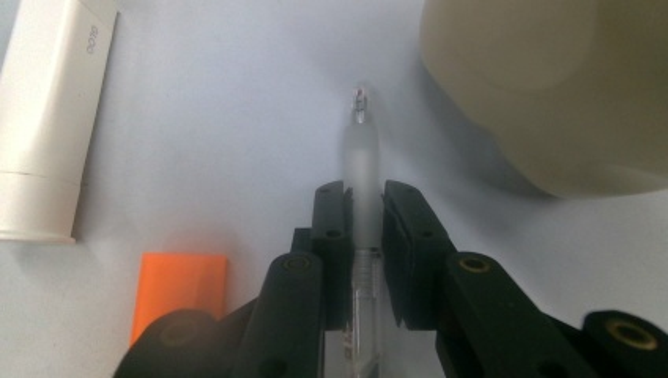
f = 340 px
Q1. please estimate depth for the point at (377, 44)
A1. 12.3 cm

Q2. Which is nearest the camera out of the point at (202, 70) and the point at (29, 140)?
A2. the point at (29, 140)

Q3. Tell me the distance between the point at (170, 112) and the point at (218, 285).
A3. 6.4 cm

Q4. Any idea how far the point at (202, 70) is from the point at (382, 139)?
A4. 6.9 cm

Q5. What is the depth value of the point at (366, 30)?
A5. 12.4 cm

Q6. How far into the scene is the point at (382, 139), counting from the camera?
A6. 11.5 cm

